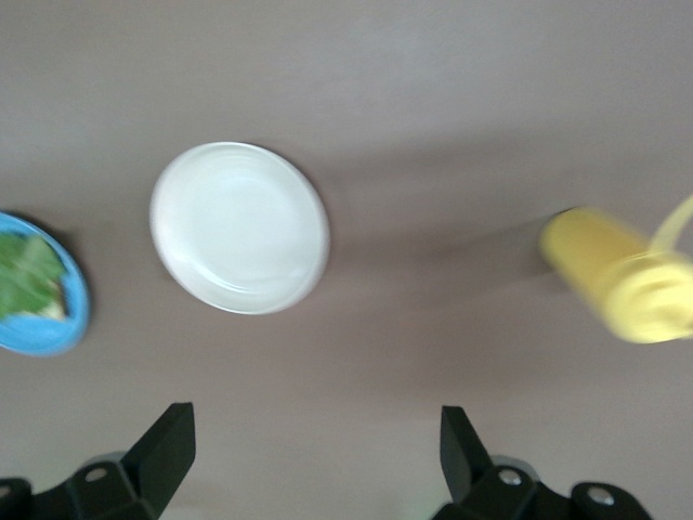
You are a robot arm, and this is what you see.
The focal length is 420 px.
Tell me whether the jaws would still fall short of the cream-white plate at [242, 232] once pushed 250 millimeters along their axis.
yes
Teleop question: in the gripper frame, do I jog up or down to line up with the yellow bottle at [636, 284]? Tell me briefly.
The gripper should go up.
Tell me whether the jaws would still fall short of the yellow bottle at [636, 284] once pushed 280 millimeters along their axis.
no
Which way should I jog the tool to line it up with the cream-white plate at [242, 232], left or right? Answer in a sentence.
For alignment with the cream-white plate at [242, 232], the direction of travel is left.
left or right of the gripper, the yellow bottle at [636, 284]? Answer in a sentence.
The side of the gripper that the yellow bottle at [636, 284] is on is the right.
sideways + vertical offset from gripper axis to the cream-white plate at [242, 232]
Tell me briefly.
It's 111 millimeters to the left and 56 millimeters up.
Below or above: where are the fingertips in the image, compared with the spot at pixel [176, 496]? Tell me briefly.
The fingertips appear above the spot at pixel [176, 496] in the image.
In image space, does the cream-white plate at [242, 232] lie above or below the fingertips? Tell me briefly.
In the picture, the cream-white plate at [242, 232] is above the fingertips.
